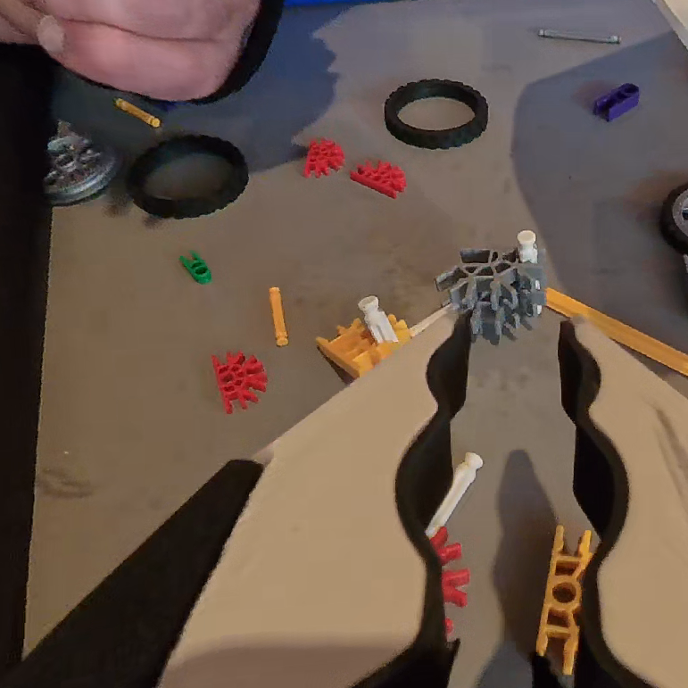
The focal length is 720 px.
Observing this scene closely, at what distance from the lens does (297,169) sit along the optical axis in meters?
0.315

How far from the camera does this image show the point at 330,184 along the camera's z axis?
30.7 centimetres

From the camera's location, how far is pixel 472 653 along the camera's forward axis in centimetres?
17.4

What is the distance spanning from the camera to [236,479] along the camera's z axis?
0.319 ft

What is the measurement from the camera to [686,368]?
0.700 ft

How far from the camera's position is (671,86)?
321 millimetres
